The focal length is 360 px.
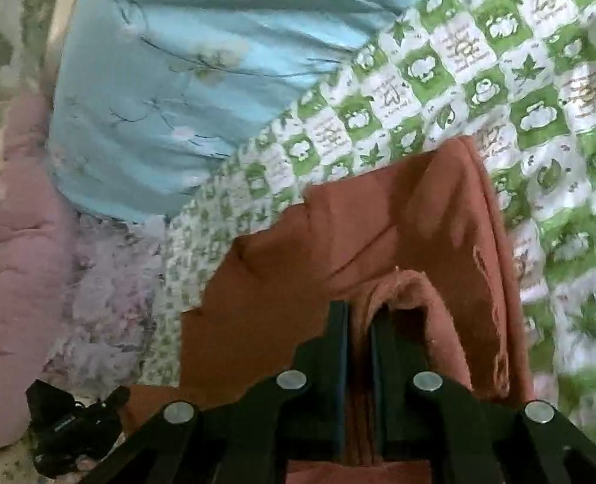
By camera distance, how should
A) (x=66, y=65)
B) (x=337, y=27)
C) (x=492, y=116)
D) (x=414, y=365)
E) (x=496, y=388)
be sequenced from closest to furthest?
(x=414, y=365)
(x=496, y=388)
(x=492, y=116)
(x=337, y=27)
(x=66, y=65)

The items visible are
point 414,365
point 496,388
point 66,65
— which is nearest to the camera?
point 414,365

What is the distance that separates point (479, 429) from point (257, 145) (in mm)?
405

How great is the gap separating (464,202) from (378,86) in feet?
0.499

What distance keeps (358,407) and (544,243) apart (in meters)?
0.153

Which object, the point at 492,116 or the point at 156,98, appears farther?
the point at 156,98

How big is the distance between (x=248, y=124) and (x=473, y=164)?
1.009 ft

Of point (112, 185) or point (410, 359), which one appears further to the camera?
point (112, 185)

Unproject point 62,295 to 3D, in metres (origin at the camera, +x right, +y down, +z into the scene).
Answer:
(-0.538, 0.129, 0.697)

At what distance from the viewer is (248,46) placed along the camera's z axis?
344mm

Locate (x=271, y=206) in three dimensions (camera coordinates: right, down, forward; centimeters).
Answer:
(-3.1, -4.1, 42.0)

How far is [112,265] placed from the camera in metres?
0.709

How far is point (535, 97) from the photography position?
196mm

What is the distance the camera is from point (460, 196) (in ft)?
0.696

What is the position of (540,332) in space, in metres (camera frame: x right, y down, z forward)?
(0.131, 0.053, 0.164)

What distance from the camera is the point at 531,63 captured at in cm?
20.5

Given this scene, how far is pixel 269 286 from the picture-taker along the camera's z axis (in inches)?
15.03

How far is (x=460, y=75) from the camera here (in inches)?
9.98

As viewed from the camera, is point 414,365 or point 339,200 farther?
point 339,200

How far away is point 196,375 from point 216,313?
0.086 metres

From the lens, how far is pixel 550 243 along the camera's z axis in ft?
0.560

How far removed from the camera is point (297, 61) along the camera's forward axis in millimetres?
355

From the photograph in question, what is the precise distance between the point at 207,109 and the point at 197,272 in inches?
9.85
